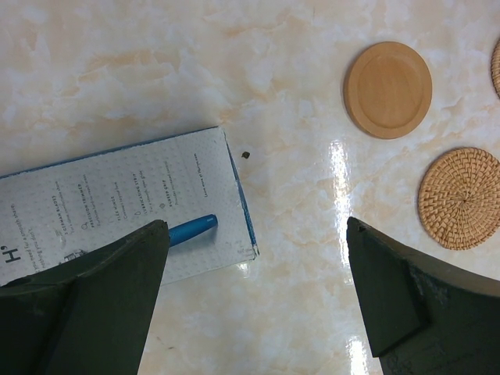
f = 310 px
- Would a hand coming straight in from the right edge of the frame pass the blue pen near [190, 230]'s horizontal position before reaching the white booklet near [72, 207]'s?
- Yes
- If you flipped this picture across its vertical axis, on which side of the blue pen near [190, 230] would the white booklet near [72, 207] be: right or left?
- Right
